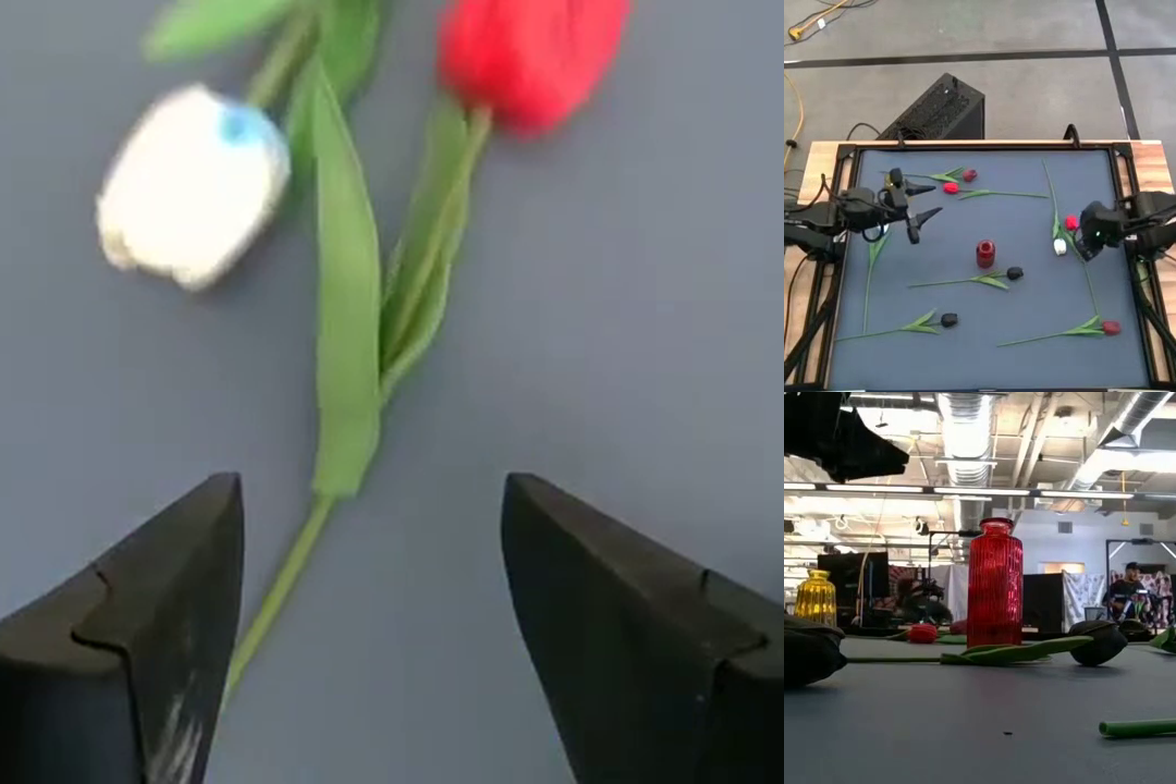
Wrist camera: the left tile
how far forward along the tool axis is the green stem at pixel (345, 382) relative to the finger tips
1: 17.6 centimeters
2: 8.6 centimeters
2
aim check on the green stem at pixel (345, 382), tolerance 3 centimeters
1: No
2: Yes
2
